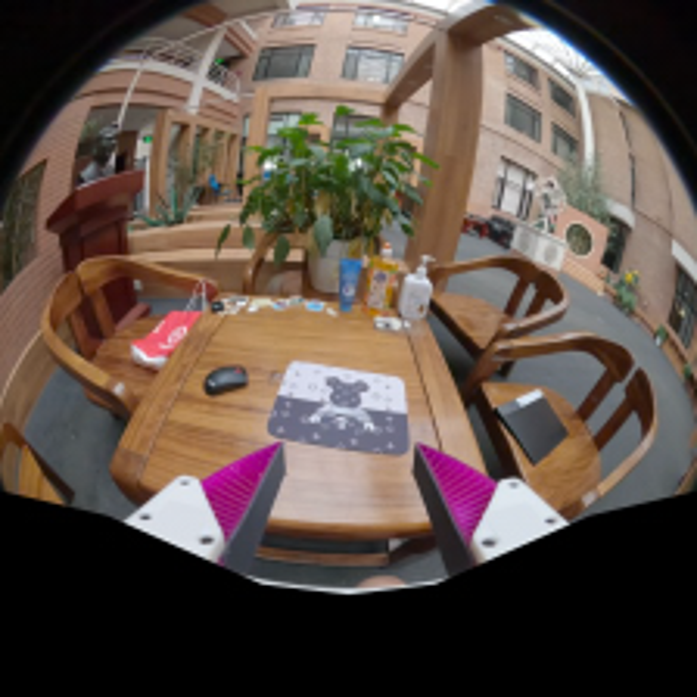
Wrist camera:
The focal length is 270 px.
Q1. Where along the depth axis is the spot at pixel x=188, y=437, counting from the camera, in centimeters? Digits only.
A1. 39.9

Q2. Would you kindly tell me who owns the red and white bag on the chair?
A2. Sorry, the photo can't tell me that.

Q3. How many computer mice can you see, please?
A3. There is one computer mouse.

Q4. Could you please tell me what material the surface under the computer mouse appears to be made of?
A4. It looks like wood.

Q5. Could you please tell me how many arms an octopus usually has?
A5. An octopus usually has eight arms.

